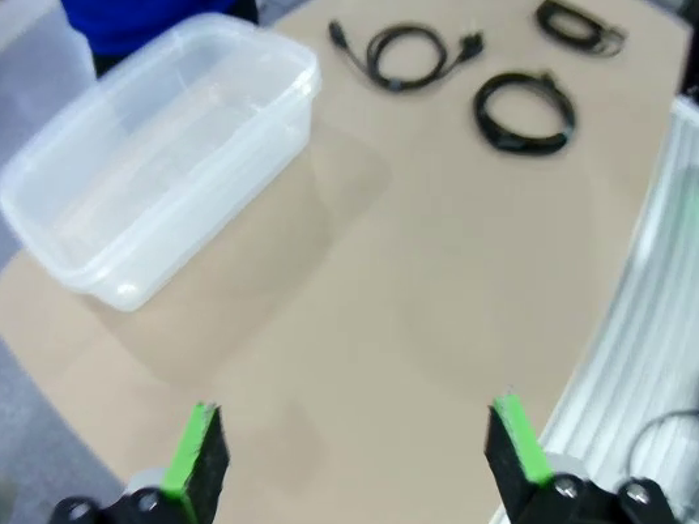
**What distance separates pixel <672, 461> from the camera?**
roughly 0.49m

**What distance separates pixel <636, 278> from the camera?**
roughly 0.62m

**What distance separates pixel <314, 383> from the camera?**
roughly 0.42m

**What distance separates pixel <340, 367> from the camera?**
roughly 0.42m

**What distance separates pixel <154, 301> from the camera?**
roughly 0.46m

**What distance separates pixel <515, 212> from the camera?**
roughly 0.50m

